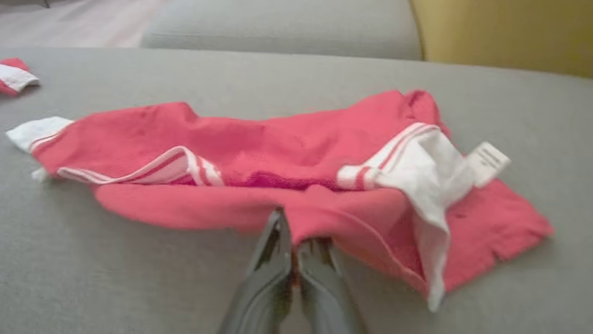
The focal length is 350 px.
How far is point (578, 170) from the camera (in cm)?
30.7
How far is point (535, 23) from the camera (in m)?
0.511
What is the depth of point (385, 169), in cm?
22.9
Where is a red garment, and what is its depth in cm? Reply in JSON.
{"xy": [183, 170], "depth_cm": 23.9}
